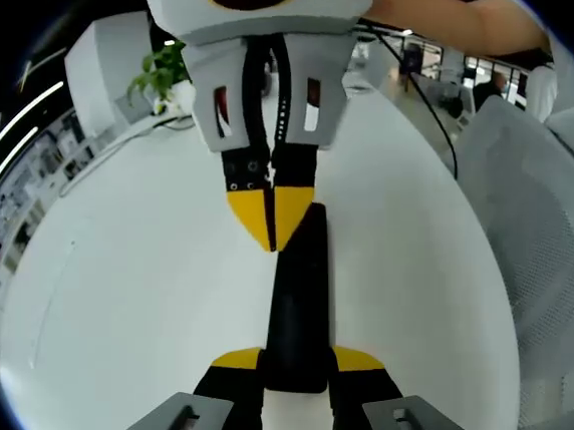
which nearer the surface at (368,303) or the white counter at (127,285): the surface at (368,303)
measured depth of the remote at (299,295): 13.7 centimeters
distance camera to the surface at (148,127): 66.1 centimeters
